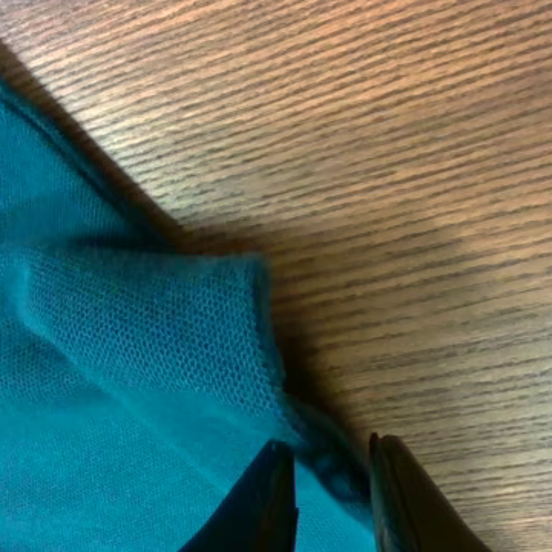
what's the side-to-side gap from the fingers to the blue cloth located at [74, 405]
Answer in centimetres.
Roughly 6.9cm to the left for the blue cloth located at [74, 405].
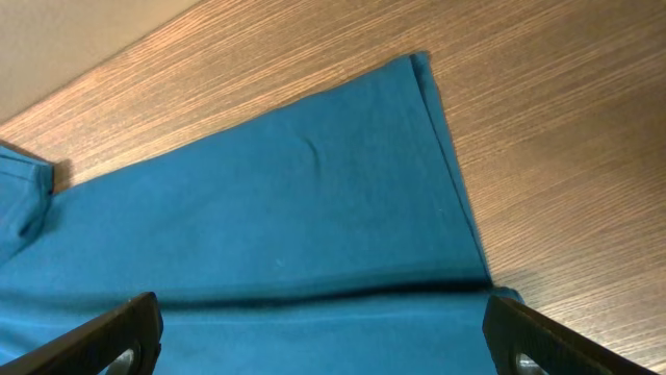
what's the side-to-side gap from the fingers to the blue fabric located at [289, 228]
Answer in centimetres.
Roughly 4.2cm to the left for the blue fabric located at [289, 228].
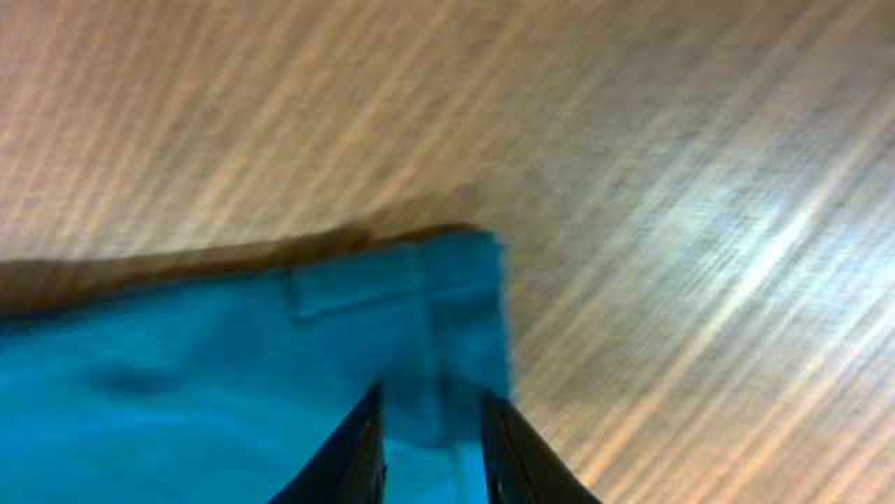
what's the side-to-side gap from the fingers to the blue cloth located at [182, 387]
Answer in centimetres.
Roughly 5.8cm to the left for the blue cloth located at [182, 387].
